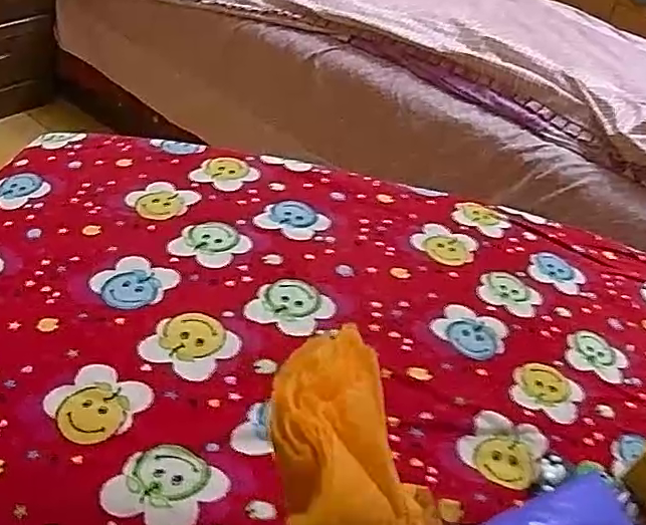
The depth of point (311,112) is 44 inches.
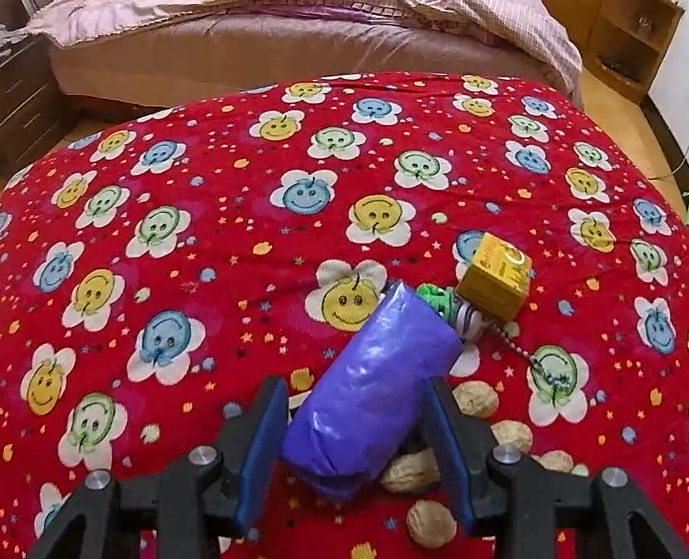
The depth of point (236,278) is 7 inches.
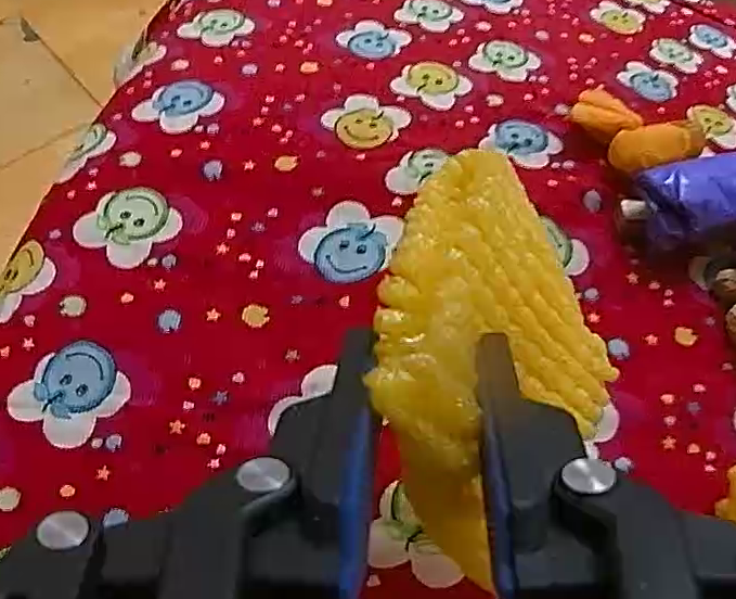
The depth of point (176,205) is 10 inches.
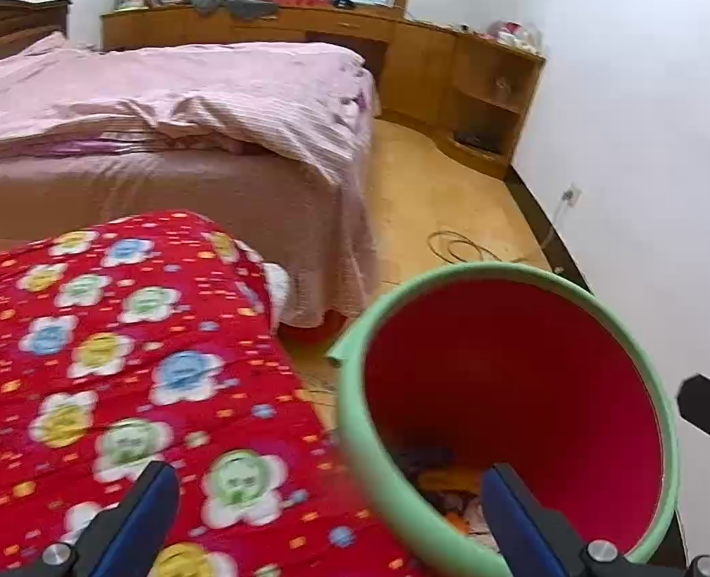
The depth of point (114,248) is 12 inches.
